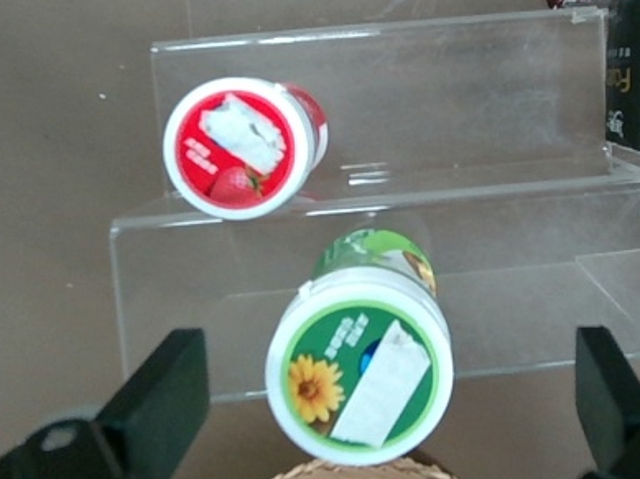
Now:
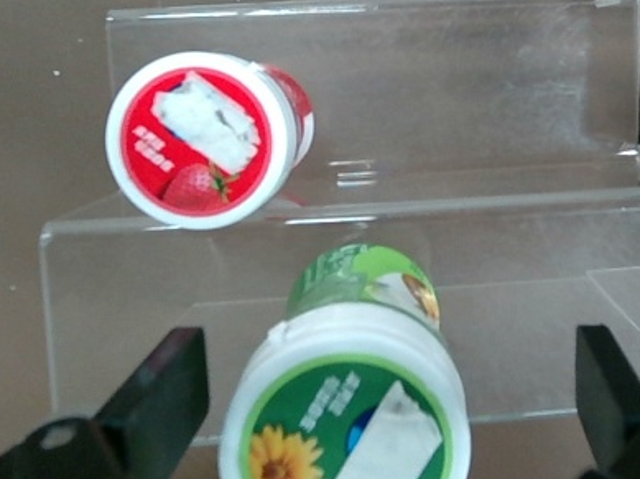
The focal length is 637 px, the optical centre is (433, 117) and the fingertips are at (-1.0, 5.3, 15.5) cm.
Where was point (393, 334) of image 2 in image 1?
[393, 286]
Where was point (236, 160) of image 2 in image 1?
[267, 163]
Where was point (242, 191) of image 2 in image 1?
[272, 188]
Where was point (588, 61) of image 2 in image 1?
[560, 71]
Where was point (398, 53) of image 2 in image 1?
[398, 70]
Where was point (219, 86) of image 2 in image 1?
[252, 104]
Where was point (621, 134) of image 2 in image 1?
[592, 132]
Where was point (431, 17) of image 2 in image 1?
[425, 38]
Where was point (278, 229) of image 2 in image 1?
[302, 220]
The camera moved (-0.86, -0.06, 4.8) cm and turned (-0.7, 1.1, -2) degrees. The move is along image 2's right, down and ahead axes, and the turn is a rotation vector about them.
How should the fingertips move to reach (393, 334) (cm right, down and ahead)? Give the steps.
In image 1: (393, 286)
Lens distortion: small
Corrected for the turn = (393, 286) rotated by (0.7, -1.1, 2) degrees = (375, 276)
Shift in y = 276 − 334 = -58 px
Pixels from centre = 276 − 117 = 159 px
Depth = (focal length × move down − pixels from centre × move ahead) / shift = (637 × (-0.06) − 159 × 4.8) / (-58) = (-38.22 − 763.2) / (-58) = -801.42 / (-58) = 13.8 cm
Right of the camera = (x − centre x) × depth / focal length = (393 − 433) × 13.8 / 637 = -0.9 cm
Down from the camera = (y − centre y) × depth / focal length = (334 − 117) × 13.8 / 637 = 4.7 cm
From the fingertips = (right, down, depth) − fingertips = (-0.9, 4.7, 13.8) − (-1.0, 5.3, 15.5) = (0.1, -0.6, -1.7) cm
Is that point where the fingertips would close? yes
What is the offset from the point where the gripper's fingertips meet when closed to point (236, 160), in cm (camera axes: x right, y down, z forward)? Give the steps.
In image 1: (267, 163)
Lens distortion: small
Corrected for the turn = (267, 163) rotated by (0.7, -1.1, 2) degrees = (253, 149)
Shift in x = 253 − 236 = 17 px
Pixels from centre = 253 − 433 = -180 px
Depth = (focal length × move right − pixels from centre × move ahead) / shift = (637 × (-0.86) − (-180) × 4.8) / 17 = (-547.82 − (-864)) / 17 = 316.18 / 17 = 18.6 cm
Right of the camera = (x − centre x) × depth / focal length = (236 − 433) × 18.6 / 637 = -5.8 cm
Down from the camera = (y − centre y) × depth / focal length = (160 − 117) × 18.6 / 637 = 1.3 cm
From the fingertips = (right, down, depth) − fingertips = (-5.8, 1.3, 18.6) − (-1.0, 5.3, 15.5) = (-4.8, -4.0, 3.1) cm
Is that point where the fingertips would close? no
